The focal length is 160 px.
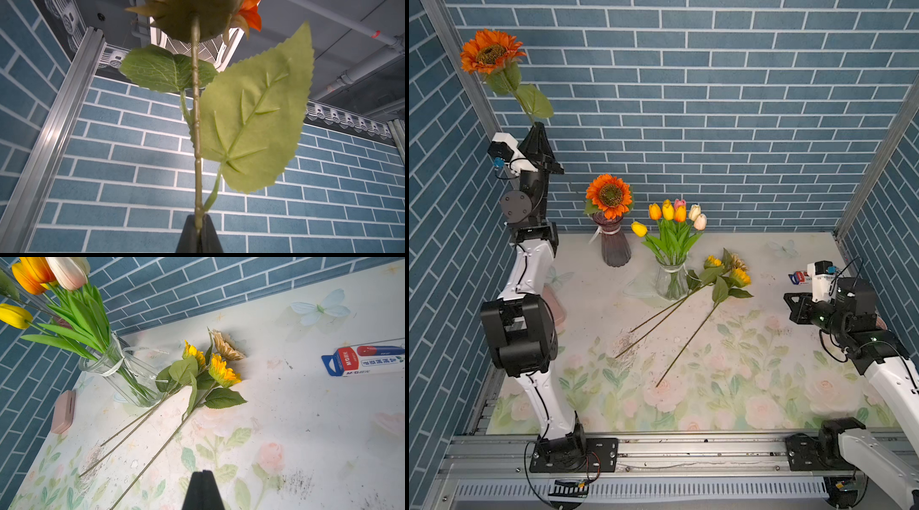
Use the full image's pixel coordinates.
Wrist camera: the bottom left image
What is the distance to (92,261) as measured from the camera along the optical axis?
479 millimetres

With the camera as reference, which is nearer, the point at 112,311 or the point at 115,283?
the point at 115,283

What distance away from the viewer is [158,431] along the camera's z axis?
393 millimetres

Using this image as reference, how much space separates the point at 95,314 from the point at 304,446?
405mm

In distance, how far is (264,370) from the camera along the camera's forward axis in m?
0.357

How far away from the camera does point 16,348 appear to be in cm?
56.4

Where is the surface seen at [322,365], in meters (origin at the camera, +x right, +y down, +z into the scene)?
(0.236, -0.034, 0.316)

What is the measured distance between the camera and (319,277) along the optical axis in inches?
16.65

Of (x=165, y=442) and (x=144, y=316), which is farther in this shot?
(x=144, y=316)

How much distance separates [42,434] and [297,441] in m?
0.895

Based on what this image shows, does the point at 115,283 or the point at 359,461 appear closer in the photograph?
the point at 359,461

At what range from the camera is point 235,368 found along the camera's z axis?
0.389m

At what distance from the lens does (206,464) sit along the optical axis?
1.022 feet

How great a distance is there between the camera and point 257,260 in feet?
1.366

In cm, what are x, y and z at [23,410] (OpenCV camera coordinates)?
(-67.7, 9.7, 57.4)

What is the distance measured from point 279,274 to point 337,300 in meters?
0.155

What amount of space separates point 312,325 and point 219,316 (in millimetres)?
248
